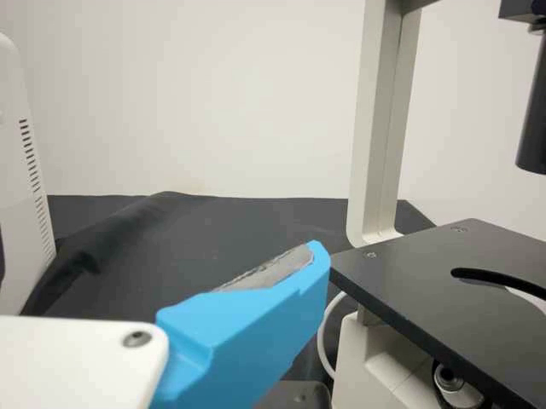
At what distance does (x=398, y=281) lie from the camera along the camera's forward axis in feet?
0.902

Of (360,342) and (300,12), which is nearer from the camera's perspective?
(360,342)

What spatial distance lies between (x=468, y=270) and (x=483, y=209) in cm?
71.2

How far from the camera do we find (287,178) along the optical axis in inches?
36.95

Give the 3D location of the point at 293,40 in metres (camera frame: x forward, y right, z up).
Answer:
(0.825, 0.052, 0.364)

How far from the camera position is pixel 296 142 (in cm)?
90.5

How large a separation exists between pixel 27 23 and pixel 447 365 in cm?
106.4

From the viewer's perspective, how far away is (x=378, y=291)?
0.262 m

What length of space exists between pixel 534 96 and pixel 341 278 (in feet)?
0.550

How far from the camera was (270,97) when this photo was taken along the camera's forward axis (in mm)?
873

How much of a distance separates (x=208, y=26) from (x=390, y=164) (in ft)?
2.173

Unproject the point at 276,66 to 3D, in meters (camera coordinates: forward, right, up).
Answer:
(0.847, 0.017, 0.317)

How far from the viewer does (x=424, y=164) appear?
879 mm

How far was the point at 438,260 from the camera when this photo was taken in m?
0.307

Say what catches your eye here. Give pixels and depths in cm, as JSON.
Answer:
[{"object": "microscope stage", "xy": [444, 263], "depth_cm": 30.2}]

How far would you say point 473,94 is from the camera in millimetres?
810

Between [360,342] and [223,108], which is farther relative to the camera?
[223,108]
